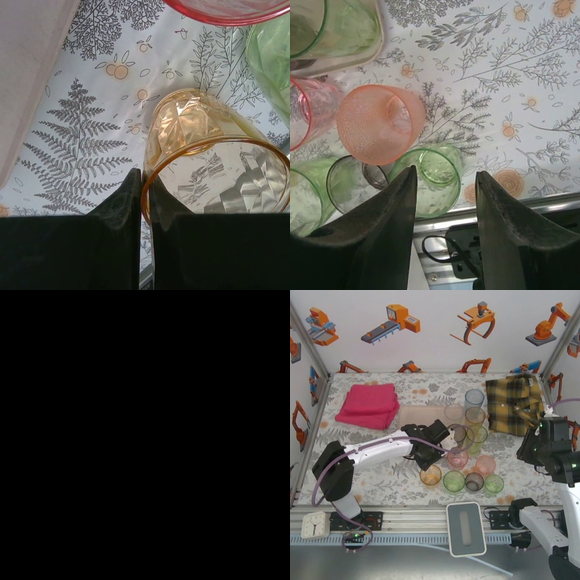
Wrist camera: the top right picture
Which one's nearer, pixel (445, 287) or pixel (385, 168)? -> Measured from the camera, the closer of pixel (445, 287) and pixel (385, 168) is pixel (385, 168).
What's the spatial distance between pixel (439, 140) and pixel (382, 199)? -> The Euclidean distance from pixel (439, 140) to pixel (382, 199) measures 28.7 centimeters.
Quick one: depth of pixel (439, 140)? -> In camera coordinates, pixel (439, 140) has a depth of 38.9 centimeters.
